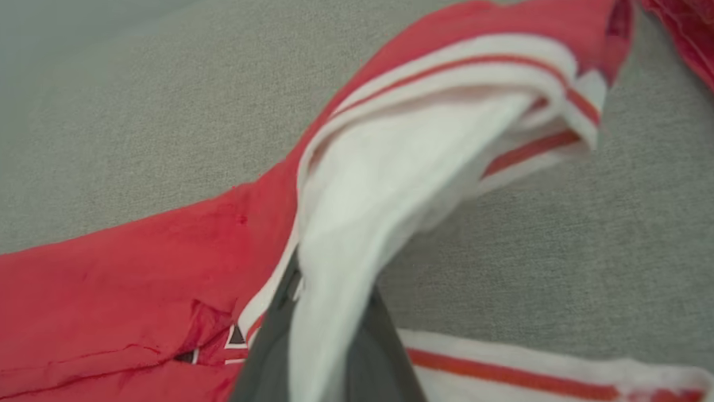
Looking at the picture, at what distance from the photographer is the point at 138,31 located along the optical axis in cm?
36.6

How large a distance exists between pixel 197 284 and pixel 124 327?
4.6 cm

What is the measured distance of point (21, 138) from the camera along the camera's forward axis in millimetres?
329

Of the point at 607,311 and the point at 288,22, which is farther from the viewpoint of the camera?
the point at 288,22

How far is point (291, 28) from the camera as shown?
0.961 feet

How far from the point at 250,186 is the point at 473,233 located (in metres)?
0.120

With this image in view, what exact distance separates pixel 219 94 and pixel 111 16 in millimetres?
570

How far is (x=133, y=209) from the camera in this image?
9.64 inches

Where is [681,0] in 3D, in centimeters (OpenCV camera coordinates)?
(16.0, -9.9, 20.9)

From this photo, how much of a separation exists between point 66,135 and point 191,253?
0.689ft

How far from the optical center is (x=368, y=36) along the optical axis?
10.36 inches

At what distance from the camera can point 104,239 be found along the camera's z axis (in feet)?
0.707

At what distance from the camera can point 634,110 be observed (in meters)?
0.199

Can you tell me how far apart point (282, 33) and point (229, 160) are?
0.114 m

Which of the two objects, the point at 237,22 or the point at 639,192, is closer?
the point at 639,192

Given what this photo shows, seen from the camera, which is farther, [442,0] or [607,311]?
[442,0]

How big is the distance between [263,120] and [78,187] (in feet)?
0.509

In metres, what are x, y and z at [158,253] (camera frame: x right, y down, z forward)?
(-0.109, 0.029, 0.203)

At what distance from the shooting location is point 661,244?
16.9 centimetres

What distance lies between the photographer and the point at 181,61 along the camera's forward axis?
31.2 cm

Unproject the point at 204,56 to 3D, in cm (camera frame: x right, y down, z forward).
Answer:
(-12.3, -11.6, 30.6)
